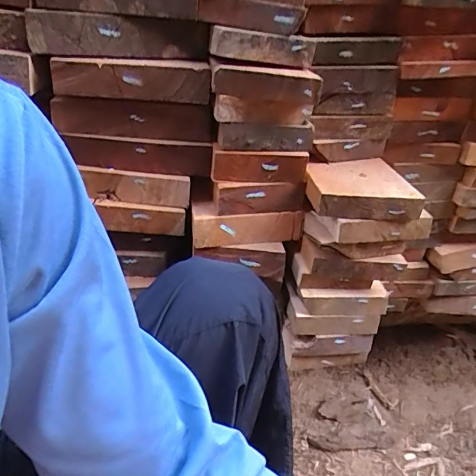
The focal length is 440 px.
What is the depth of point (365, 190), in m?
0.544
